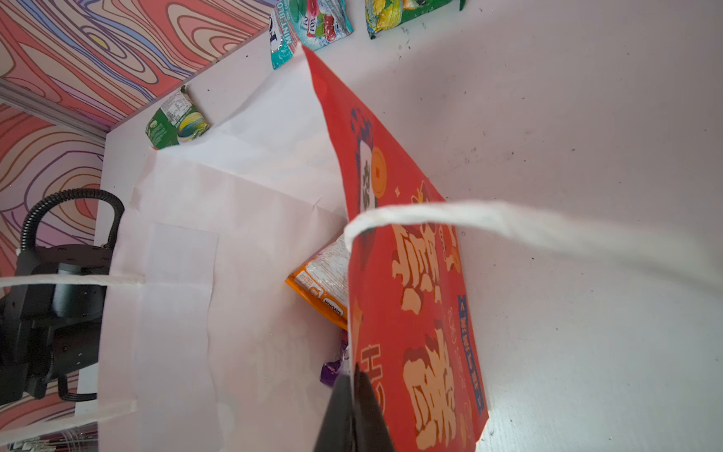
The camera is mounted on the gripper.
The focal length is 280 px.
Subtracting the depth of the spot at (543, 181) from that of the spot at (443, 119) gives 2.3 inches.
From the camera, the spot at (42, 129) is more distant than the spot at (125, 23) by 4.6 inches.
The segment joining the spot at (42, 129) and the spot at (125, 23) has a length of 14.7 inches.
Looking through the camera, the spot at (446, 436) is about 5.1 inches away.
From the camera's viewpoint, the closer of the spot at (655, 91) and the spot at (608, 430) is the spot at (608, 430).
